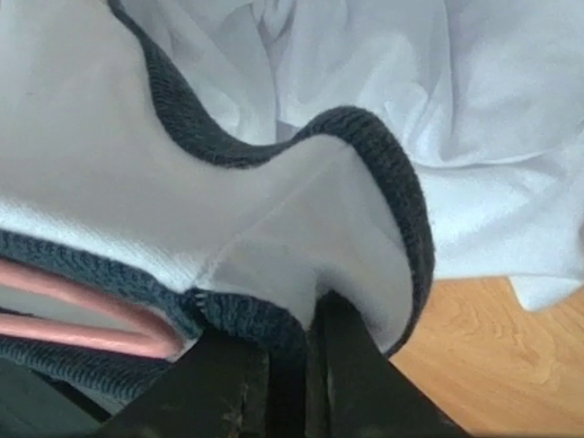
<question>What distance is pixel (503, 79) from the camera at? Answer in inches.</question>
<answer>Seen from the camera, pixel (503, 79) lies at a depth of 11.2 in.</answer>
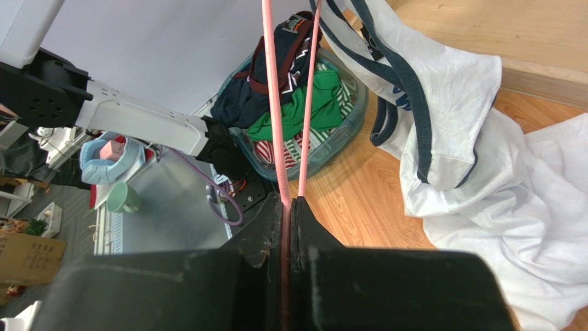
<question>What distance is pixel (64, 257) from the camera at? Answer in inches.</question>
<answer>Seen from the camera, pixel (64, 257) lies at a depth of 101.2 in.</answer>
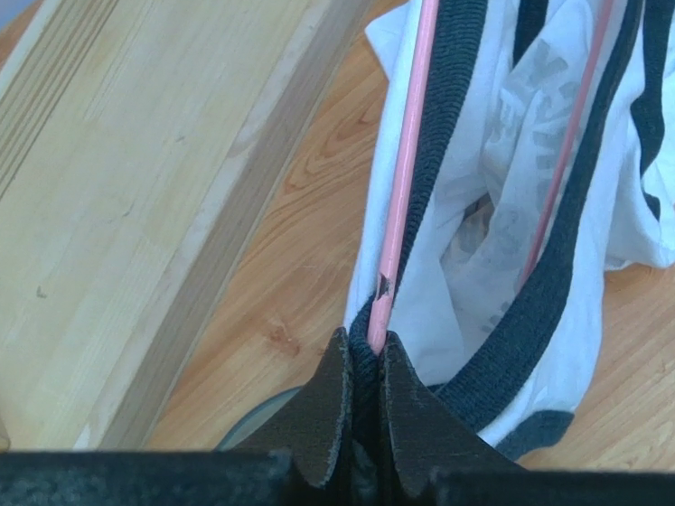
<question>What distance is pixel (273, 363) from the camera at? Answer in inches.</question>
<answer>Seen from the camera, pixel (273, 363) lies at a depth of 16.1 in.</answer>
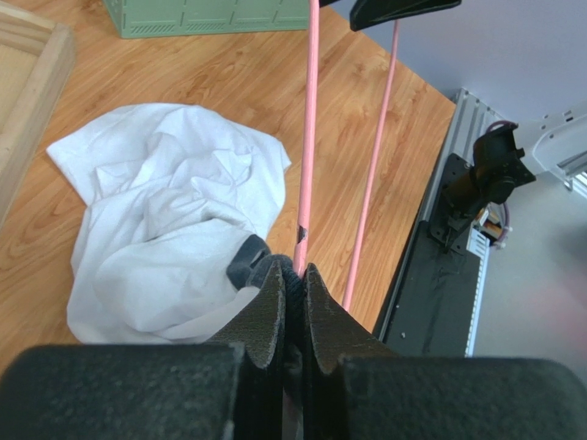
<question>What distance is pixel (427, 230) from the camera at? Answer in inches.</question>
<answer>Seen from the camera, pixel (427, 230) lies at a depth of 23.9 in.</answer>
